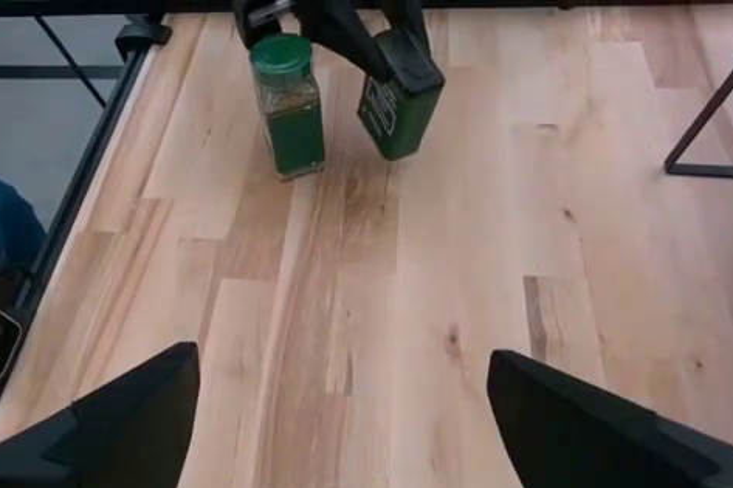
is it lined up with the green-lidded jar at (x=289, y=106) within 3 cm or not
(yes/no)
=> no
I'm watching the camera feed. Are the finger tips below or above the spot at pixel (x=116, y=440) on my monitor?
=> above
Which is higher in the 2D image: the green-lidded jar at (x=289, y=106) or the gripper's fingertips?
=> the green-lidded jar at (x=289, y=106)
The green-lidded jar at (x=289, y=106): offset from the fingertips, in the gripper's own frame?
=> 1.9 cm left; 4.8 cm up; 28.6 cm forward
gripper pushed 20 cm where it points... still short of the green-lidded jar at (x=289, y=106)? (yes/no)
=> yes
